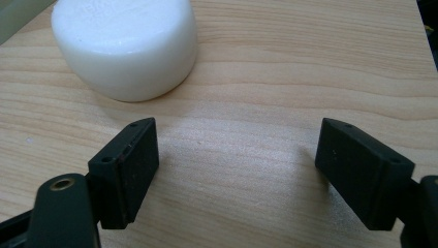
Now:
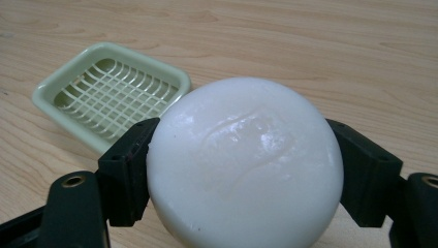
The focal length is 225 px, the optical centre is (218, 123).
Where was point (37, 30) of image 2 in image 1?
out of view
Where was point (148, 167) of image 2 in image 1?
moved
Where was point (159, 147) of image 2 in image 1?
moved
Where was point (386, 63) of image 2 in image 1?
out of view
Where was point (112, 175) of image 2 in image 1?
on the gripper
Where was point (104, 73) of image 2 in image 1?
out of view
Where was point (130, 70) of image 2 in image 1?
out of view
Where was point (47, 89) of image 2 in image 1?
out of view
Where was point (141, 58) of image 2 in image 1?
out of view
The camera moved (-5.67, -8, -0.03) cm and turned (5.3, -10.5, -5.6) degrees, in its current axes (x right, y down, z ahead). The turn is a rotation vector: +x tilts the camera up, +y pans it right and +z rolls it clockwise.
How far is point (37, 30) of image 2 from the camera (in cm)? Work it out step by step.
Same point in image 1: out of view, so can't triangulate
Depth by eye ≈ 30.5 cm
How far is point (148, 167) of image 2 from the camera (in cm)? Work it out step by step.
Same point in image 1: it moved, so can't triangulate
Depth by eye ≈ 7.5 cm
